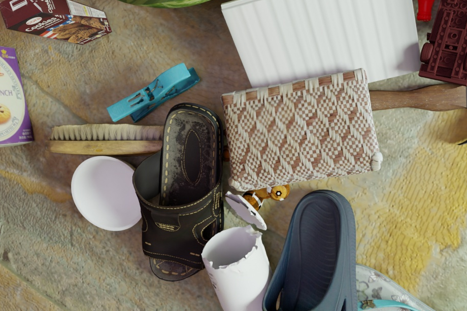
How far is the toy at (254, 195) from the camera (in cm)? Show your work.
Edge pixels: (223, 153), (288, 194)
True size across the view: about 10.2 cm
Size in the image = sqrt((288 - 223)^2 + (194 - 153)^2) = 77 px
Focal length: about 470 px
Distance = focal length * true size / size in the image = 470 * 10.2 / 77 = 62.3 cm
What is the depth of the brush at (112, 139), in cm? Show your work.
Edge pixels: (48, 141), (161, 141)
True size across the view: about 15.7 cm
Size in the image = 161 - 48 = 113 px
Distance = focal length * true size / size in the image = 470 * 15.7 / 113 = 65.3 cm
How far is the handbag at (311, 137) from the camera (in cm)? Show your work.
Edge pixels: (227, 144), (373, 121)
True size across the view: about 18.0 cm
Size in the image = sqrt((373 - 227)^2 + (144 - 121)^2) = 148 px
Distance = focal length * true size / size in the image = 470 * 18.0 / 148 = 57.2 cm
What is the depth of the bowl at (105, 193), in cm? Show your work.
Edge pixels: (105, 156), (105, 230)
True size across the view: about 10.5 cm
Size in the image = 230 - 156 = 74 px
Distance = focal length * true size / size in the image = 470 * 10.5 / 74 = 66.7 cm
